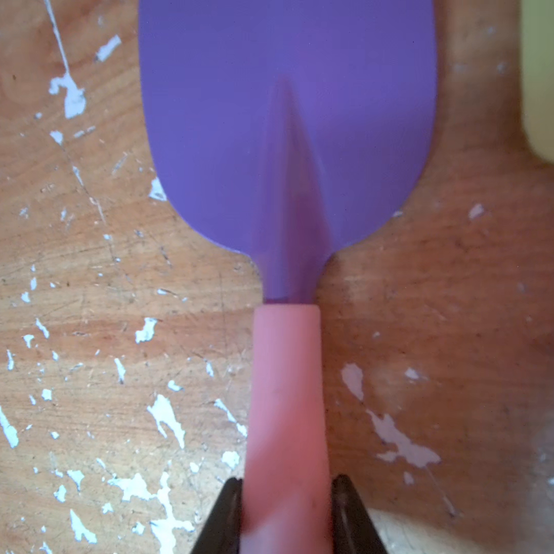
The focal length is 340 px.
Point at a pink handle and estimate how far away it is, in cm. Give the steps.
Pixel: (287, 542)
Edge pixels: (246, 459), (327, 459)
Apparent size = 327 - 246 = 81 px
Actual size ~ 1.7 cm
Distance = focal length * actual size / apparent size = 340 * 1.7 / 81 = 7.1 cm
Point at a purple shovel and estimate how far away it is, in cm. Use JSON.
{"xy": [291, 92], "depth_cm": 8.5}
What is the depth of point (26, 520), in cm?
16.8
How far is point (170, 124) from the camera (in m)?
0.10
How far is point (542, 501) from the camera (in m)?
0.08
